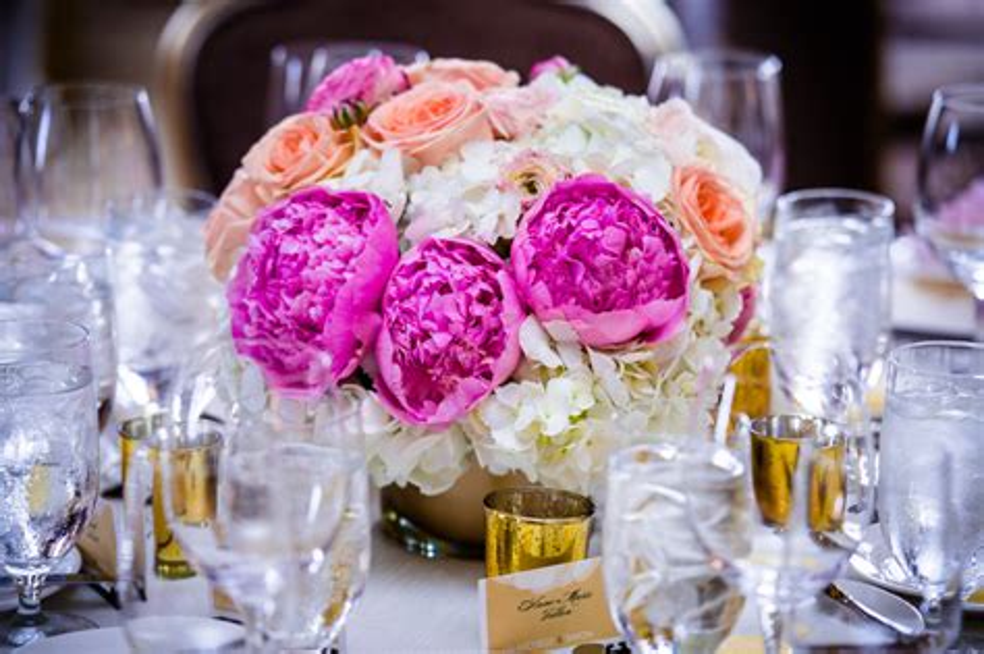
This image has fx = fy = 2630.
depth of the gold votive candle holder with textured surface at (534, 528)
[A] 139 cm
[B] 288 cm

A

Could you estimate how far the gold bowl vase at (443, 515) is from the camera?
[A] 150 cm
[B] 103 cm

A

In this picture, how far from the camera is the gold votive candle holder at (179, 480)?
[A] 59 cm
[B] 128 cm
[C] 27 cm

B

